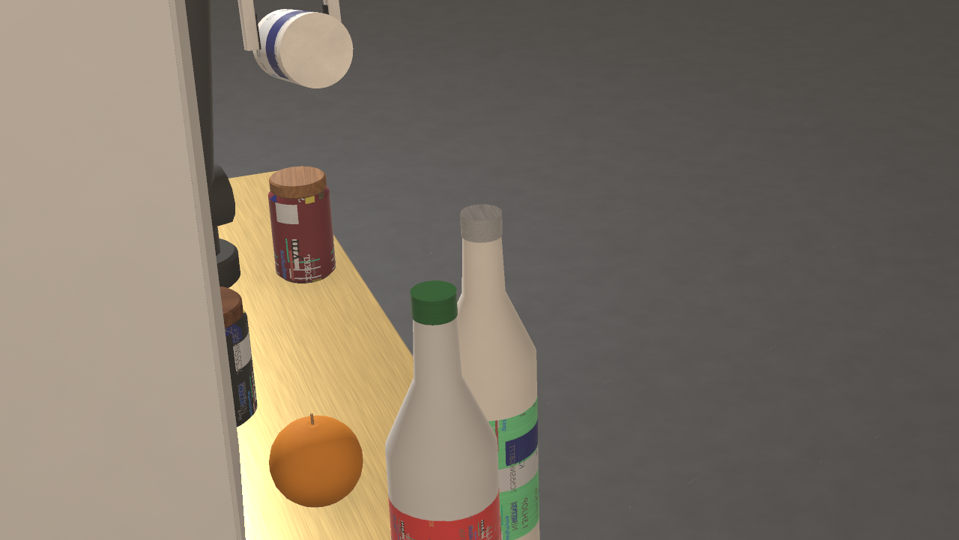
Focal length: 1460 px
Q1. Give the depth of the bottle located at (440, 436) relative to the camera.
A1. approximately 0.95 m

Q2. Which is at less depth: the jar located at (301, 224) or the spot at pixel (295, 494)?
A2. the spot at pixel (295, 494)

Q3. Work out how far the spot at pixel (299, 168) is from the camera's viewpoint.
A3. approximately 1.64 m

Q4. Is the spot at pixel (225, 471) more remote from the camera than the spot at pixel (776, 410)? (yes/no)
A4. no

Q5. Relative to the camera, is the spot at pixel (240, 478) farther off than the spot at pixel (68, 378)? (yes/no)
A5. yes

